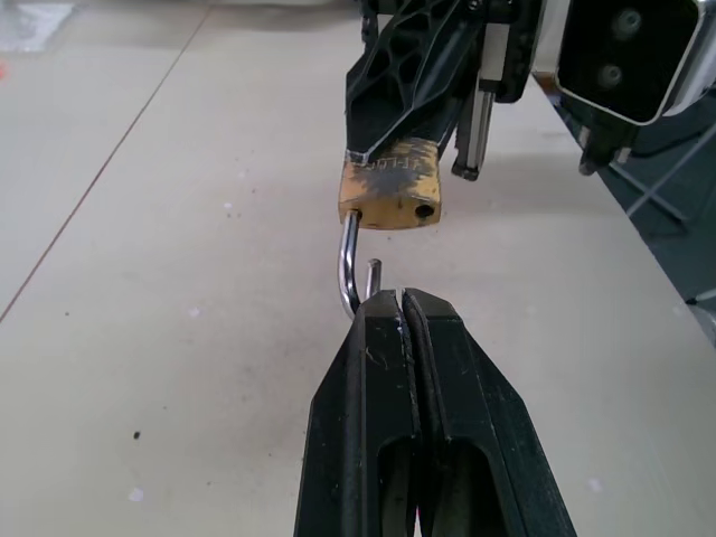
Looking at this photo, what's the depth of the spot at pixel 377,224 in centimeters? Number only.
10.5
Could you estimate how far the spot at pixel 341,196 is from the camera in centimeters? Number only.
10.3
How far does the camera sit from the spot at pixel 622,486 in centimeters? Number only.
18.3
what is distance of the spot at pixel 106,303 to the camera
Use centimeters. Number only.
24.0
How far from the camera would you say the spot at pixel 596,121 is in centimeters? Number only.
16.6
